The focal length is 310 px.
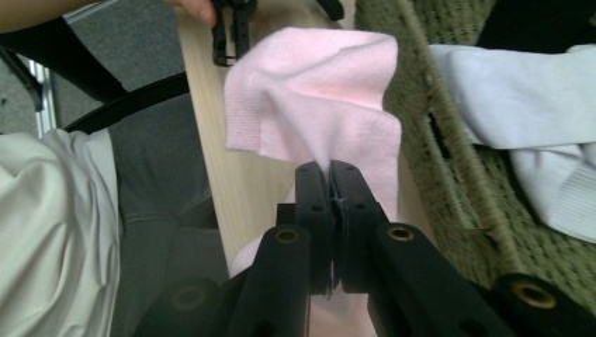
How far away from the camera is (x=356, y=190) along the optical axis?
0.290 feet

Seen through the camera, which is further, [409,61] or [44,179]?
[44,179]

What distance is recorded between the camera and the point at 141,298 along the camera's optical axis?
0.367m

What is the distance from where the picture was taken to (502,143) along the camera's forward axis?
0.799 feet

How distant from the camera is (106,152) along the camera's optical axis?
41.5cm

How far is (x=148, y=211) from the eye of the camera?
0.405m

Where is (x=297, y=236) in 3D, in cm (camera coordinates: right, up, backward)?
(0.0, -1.6, -7.0)

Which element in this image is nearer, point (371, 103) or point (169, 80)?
point (371, 103)

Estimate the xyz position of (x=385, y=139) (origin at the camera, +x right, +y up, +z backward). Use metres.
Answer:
(0.037, 0.012, -0.127)

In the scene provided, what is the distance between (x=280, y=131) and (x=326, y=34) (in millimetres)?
47

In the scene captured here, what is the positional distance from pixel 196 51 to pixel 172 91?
22.4cm

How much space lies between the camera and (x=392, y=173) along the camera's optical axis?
0.134 metres

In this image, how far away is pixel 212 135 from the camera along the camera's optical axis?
32.6 cm

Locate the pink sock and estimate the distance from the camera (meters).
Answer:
(316, 91), 0.125 meters

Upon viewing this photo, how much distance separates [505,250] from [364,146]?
3.79 inches

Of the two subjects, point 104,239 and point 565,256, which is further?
point 104,239

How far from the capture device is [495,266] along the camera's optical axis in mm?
166

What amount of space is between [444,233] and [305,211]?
0.196 metres
